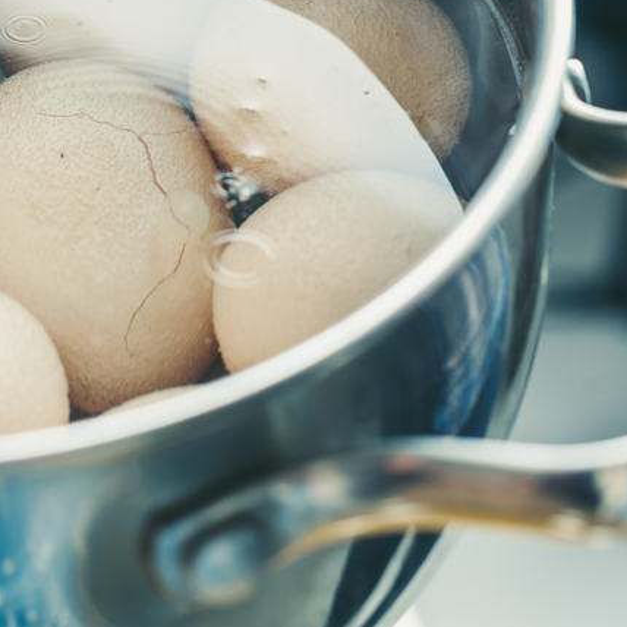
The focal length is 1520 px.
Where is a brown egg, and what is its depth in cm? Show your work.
Position in the image: (93, 223)
Edge pixels: (28, 71), (163, 387)
Size in pixels = √((163 − 28)² + (387 − 71)²) = 344 px
Real size ≈ 5.4 cm
Depth = focal length × real size / size in pixels = 1520 × 5.4 / 344 = 23.9 cm
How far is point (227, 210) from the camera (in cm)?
24.8
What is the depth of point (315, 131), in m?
0.252
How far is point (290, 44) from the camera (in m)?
0.260
